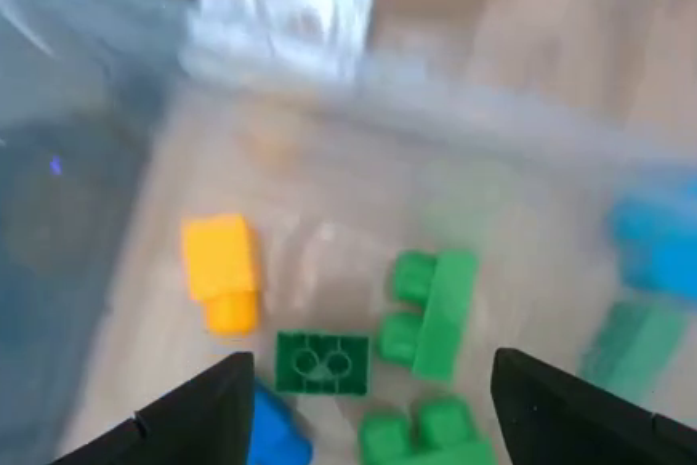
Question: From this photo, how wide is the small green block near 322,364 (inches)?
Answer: 1.1 in

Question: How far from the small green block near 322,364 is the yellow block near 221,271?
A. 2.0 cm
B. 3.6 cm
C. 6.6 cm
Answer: C.

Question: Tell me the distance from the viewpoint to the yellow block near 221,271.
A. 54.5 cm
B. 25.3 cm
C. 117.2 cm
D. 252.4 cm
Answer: B.

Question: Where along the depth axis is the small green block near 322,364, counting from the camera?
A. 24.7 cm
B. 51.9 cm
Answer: A.

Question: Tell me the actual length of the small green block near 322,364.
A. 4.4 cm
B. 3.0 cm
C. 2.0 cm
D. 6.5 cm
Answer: A.

